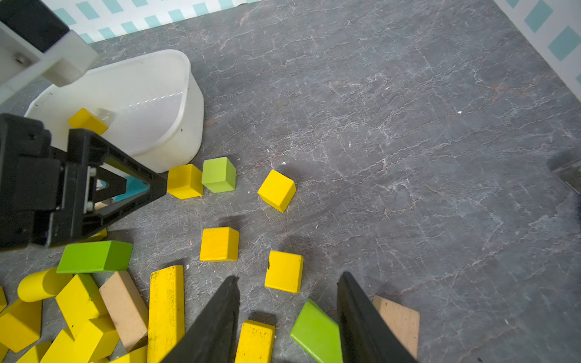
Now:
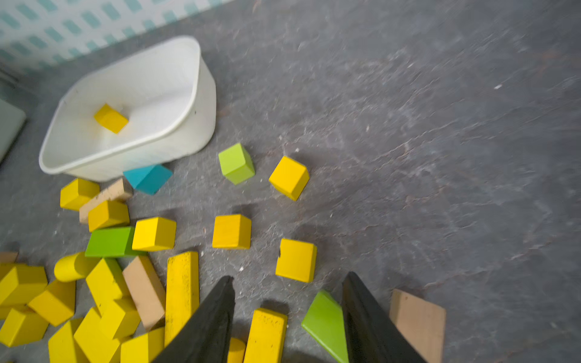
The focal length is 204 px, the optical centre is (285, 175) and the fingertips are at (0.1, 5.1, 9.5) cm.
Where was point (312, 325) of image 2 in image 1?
[300, 333]
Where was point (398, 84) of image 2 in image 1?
[376, 105]
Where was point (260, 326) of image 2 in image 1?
[248, 339]
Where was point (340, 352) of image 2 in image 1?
[327, 358]
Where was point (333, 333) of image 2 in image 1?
[320, 339]
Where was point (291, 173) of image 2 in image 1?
[280, 186]
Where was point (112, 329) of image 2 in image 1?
[88, 351]
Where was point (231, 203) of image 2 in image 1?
[218, 215]
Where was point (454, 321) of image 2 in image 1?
[427, 323]
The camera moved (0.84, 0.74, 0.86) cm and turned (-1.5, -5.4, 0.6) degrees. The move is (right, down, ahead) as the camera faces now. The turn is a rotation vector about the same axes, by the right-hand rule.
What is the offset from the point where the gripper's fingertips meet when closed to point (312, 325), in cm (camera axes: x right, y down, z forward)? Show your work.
In image 1: (300, 333)
Lens distortion: small
Corrected for the turn = (300, 333) rotated by (1.5, 5.4, -0.6) degrees = (321, 326)
Shift in x = 321 - 312 = 9 px, too small to triangulate
Estimated depth: about 16.1 cm
Right of the camera: about 2.1 cm
Down from the camera: about 11.0 cm
From the fingertips = (right, down, depth) - fingertips = (2.1, 11.0, 16.1) - (0.1, 5.1, 9.5) = (2.0, 5.9, 6.6) cm
Between the fingers? no
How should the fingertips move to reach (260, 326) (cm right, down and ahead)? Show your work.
In image 1: (248, 339)
Lens distortion: small
Corrected for the turn = (248, 339) rotated by (1.5, 5.4, -0.6) degrees = (270, 329)
Shift in x = 270 - 260 = 10 px
Pixels from centre = 270 - 285 = -15 px
Depth = (focal length * move right - pixels from centre * move ahead) / shift = (204 * 0.84 - (-15) * 0.86) / 10 = (171.36 - (-12.9)) / 10 = 184.26 / 10 = 18.4 cm
Right of the camera: about -2.3 cm
Down from the camera: about 12.8 cm
From the fingertips = (right, down, depth) - fingertips = (-2.3, 12.8, 18.4) - (0.1, 5.1, 9.5) = (-2.4, 7.7, 8.9) cm
Between the fingers? no
